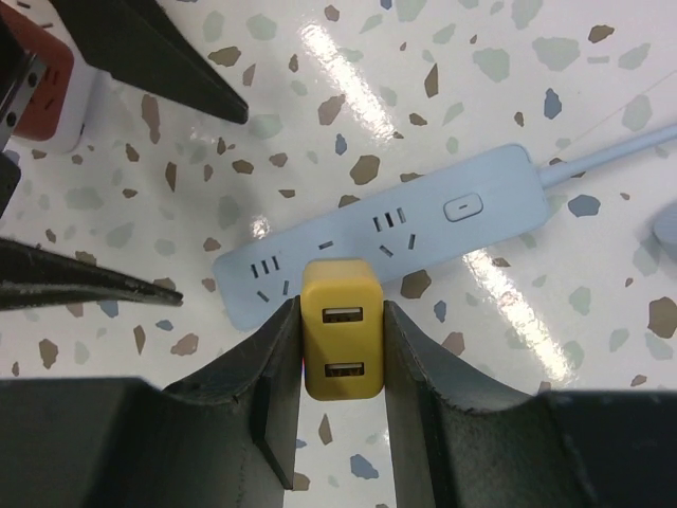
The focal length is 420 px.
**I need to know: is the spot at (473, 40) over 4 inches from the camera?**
Yep

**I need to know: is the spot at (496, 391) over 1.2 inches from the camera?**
Yep

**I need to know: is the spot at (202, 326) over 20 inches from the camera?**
Nope

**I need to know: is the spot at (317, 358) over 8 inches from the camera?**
Nope

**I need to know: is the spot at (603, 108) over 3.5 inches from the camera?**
Yep

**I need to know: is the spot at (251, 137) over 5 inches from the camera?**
Yep

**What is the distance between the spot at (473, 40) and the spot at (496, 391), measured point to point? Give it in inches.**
~8.4 inches

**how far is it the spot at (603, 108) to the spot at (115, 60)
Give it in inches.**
~9.4 inches

